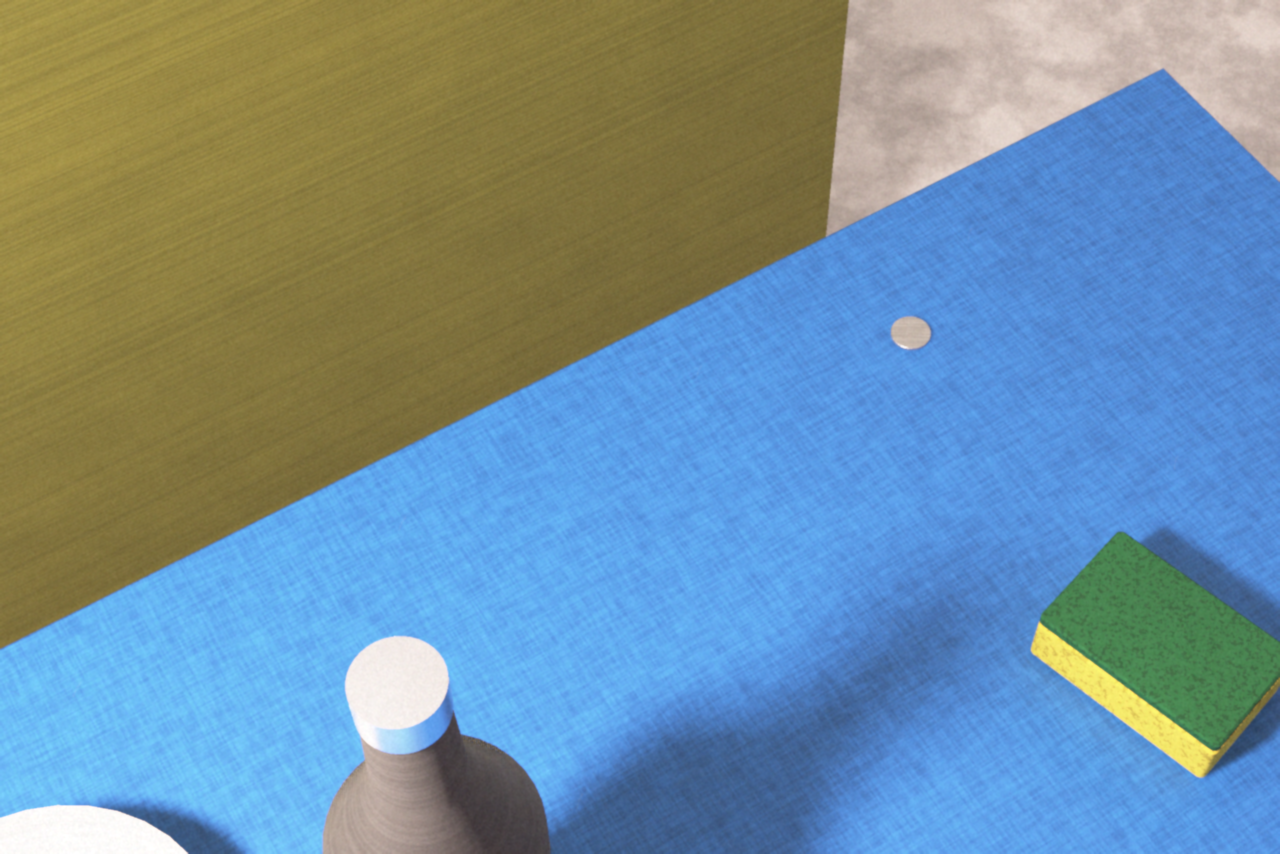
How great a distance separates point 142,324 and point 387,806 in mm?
719

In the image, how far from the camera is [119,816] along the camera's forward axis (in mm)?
844

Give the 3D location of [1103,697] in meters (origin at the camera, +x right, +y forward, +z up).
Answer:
(0.205, 0.919, -0.120)

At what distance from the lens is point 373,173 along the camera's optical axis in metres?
1.314

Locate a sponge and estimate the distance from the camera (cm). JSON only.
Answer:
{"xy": [1160, 653], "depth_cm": 90.3}

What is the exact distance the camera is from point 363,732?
60.7 cm

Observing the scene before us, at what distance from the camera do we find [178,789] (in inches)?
35.86

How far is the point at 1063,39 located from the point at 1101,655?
4.267 ft

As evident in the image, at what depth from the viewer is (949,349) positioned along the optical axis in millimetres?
1036

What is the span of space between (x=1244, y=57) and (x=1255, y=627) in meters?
1.291

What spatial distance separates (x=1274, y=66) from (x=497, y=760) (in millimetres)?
1602

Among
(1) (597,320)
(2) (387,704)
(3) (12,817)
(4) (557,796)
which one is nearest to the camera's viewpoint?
(2) (387,704)

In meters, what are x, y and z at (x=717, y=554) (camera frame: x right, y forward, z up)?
(0.036, 0.973, -0.060)

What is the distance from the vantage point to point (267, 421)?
144.8 centimetres

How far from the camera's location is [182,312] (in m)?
1.314

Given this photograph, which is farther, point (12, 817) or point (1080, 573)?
point (1080, 573)

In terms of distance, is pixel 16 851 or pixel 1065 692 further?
pixel 1065 692

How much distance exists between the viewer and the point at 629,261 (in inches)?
60.82
